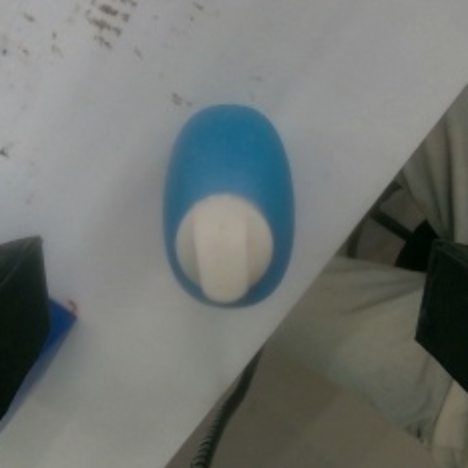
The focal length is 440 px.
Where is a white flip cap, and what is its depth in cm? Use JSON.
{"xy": [225, 219], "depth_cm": 14.3}
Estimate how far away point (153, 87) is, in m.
0.32
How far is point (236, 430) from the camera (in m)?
1.11
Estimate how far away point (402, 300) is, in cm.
45.6
